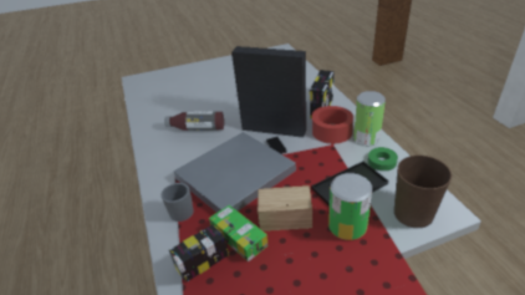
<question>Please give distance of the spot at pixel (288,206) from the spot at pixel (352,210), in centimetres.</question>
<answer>12.9</answer>
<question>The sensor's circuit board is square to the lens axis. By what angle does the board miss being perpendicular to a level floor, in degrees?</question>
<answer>37</answer>
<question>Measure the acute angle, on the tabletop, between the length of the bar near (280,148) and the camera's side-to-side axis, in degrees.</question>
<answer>70</answer>
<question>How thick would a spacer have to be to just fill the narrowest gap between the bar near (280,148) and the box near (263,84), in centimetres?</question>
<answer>1.9</answer>
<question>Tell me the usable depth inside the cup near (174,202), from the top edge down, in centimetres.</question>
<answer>5.6</answer>
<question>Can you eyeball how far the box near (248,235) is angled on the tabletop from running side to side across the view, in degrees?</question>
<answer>48</answer>
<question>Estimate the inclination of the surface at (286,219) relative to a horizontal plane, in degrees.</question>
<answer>90</answer>
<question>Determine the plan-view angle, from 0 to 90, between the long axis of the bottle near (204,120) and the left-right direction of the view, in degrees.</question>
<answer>5</answer>
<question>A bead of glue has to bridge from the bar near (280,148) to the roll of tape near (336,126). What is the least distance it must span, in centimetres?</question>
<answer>8.8</answer>
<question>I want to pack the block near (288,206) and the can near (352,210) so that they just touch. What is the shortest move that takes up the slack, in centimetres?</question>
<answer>3.4</answer>
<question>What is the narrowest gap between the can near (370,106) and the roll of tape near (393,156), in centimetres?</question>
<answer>2.9</answer>
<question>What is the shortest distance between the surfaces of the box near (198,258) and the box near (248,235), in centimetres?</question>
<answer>1.2</answer>
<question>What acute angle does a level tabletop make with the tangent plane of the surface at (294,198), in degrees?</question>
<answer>1</answer>
